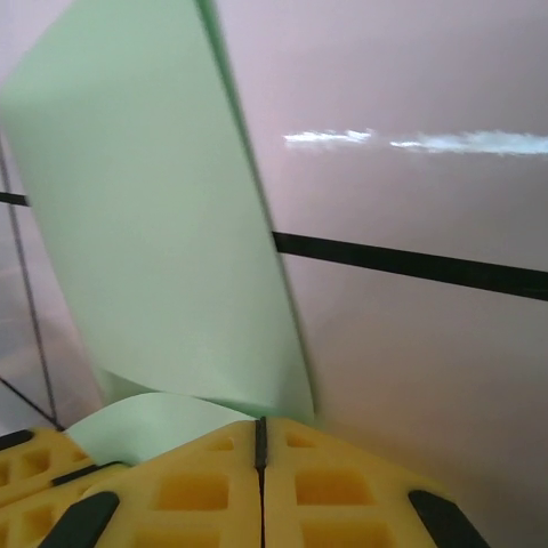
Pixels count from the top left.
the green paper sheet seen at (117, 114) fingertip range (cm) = 8.4
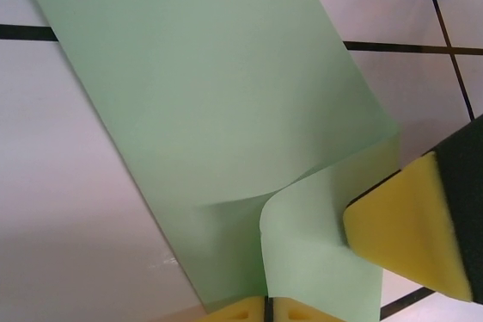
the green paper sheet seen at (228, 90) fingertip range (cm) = 6.8
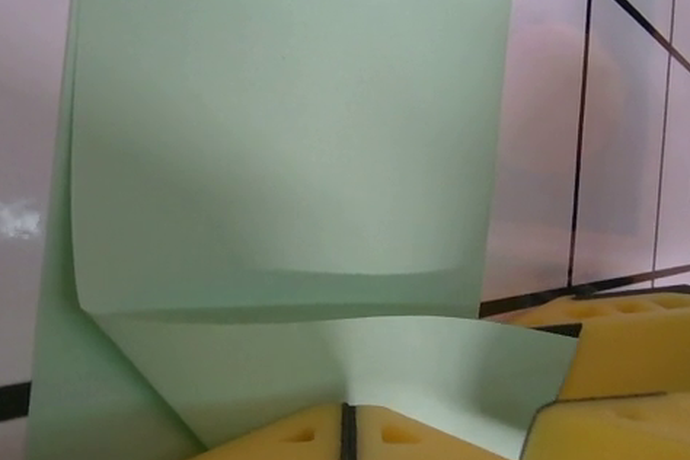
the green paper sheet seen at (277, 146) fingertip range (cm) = 4.8
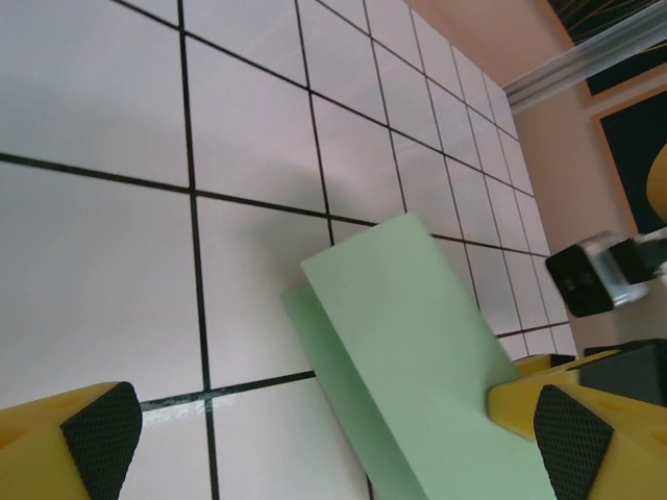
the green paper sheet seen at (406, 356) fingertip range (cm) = 10.9
